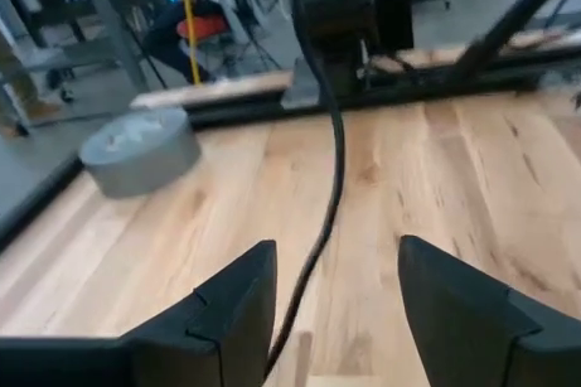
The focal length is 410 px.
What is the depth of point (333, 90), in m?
0.525
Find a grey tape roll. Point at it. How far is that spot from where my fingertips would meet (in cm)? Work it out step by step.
Where the fingertips would meet: at (344, 255), depth ≈ 11.0 cm
Grey tape roll: at (140, 153), depth ≈ 45.7 cm
Ahead = object depth - fingertip depth = 45.7 - 11.0 = 34.7 cm
Right of the fingertips ≈ -19.6 cm
Down from the fingertips ≈ -5.4 cm
Straight-line distance = √(ahead² + right² + down²) = √(34.7² + (-19.6)² + (-5.4)²) = 40.2 cm
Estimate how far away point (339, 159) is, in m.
0.438
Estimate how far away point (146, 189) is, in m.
0.470
